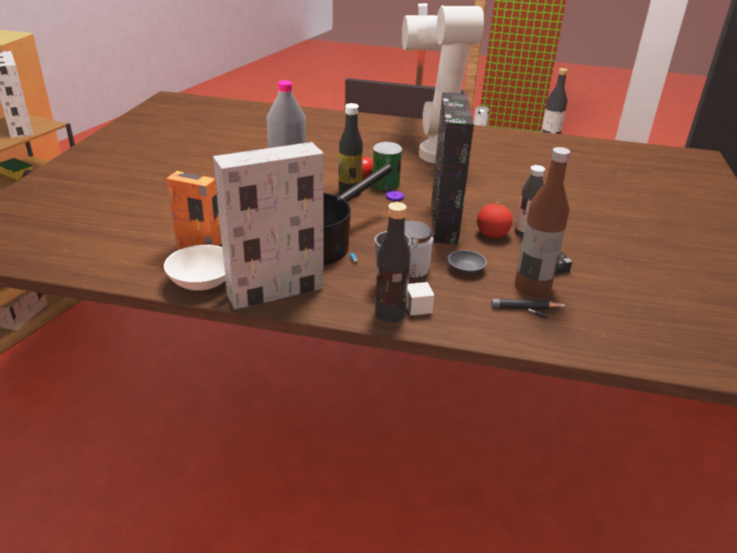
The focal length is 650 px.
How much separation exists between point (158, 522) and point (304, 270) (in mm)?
830

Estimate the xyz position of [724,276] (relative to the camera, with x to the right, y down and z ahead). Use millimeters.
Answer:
(777, -1, 1424)

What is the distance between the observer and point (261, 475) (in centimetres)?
177.7

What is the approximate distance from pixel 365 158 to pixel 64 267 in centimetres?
79.2

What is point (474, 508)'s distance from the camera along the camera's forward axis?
171.3 cm

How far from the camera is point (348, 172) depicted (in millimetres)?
1634

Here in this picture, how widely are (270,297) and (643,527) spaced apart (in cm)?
115.9

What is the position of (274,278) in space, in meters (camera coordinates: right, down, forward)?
(-0.180, 0.004, 1.258)

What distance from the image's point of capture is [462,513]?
5.569 feet

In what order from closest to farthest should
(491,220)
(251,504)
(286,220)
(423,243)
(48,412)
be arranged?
(286,220) < (423,243) < (491,220) < (251,504) < (48,412)

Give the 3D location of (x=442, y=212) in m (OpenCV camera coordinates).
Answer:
(0.165, -0.143, 1.454)

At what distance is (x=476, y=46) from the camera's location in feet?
8.852

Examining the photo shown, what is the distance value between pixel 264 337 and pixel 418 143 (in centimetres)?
85.1

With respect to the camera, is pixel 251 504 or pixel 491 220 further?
pixel 251 504

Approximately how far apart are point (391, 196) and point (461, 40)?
1.406 feet

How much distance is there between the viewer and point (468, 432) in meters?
1.936

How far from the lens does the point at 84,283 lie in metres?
1.309

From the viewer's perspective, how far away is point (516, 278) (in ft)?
4.420

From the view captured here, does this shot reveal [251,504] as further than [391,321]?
Yes

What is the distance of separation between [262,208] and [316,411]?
0.976m

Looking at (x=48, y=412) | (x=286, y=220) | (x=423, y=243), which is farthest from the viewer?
(x=48, y=412)

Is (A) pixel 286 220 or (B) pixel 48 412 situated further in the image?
(B) pixel 48 412

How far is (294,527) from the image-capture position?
1644mm
